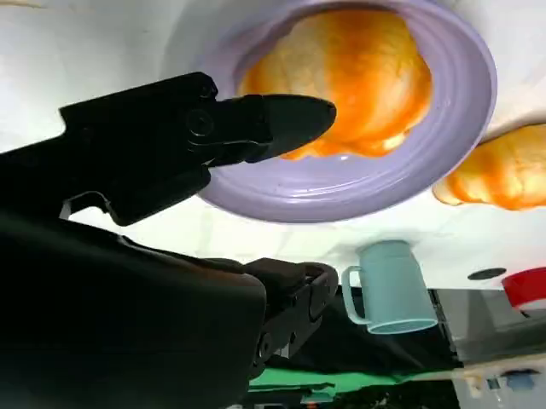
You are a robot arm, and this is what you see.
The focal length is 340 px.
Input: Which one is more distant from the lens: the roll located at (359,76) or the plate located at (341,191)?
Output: the plate
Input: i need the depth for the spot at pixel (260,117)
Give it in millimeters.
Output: 93 millimeters
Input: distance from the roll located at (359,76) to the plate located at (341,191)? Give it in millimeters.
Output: 145 millimeters
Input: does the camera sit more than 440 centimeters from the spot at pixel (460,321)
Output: nope
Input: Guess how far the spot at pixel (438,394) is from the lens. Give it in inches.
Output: 138.0 inches
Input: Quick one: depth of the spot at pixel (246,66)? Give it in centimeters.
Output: 17.2 centimeters
